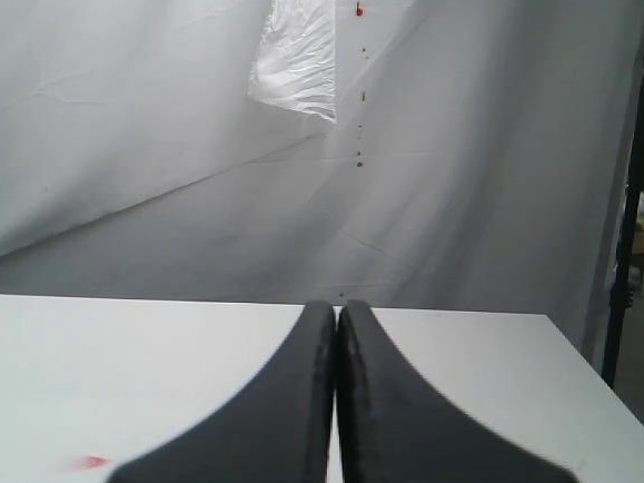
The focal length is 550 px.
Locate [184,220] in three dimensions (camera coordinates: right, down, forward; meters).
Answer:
(-0.235, -0.035, 0.938)

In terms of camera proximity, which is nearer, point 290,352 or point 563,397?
point 290,352

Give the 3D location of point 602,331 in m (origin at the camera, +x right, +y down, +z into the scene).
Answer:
(0.489, 0.155, 0.966)

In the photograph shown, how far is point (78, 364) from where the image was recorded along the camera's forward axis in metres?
0.550

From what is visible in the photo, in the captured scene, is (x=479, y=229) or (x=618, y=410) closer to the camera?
(x=618, y=410)

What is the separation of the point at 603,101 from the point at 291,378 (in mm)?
970

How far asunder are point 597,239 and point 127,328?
789 millimetres

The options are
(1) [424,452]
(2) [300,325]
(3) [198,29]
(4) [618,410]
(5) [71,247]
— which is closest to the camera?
(1) [424,452]

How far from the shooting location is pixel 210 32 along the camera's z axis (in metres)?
0.841

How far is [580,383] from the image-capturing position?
1.855 ft

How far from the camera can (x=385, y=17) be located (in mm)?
849

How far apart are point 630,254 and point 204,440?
977 mm

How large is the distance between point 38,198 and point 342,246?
0.504m

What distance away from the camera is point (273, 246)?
37.95 inches

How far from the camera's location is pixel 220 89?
870 mm

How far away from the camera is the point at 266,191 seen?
0.931 m

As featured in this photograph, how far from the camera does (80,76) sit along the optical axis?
846mm

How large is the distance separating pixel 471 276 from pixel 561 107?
12.84 inches

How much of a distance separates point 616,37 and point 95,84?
826mm

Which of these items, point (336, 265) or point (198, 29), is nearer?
point (198, 29)

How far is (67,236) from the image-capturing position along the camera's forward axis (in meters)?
0.929

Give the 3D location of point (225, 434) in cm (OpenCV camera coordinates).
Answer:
(-1.1, 2.3, 6.6)

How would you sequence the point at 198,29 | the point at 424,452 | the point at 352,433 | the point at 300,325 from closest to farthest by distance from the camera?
the point at 424,452 → the point at 352,433 → the point at 300,325 → the point at 198,29
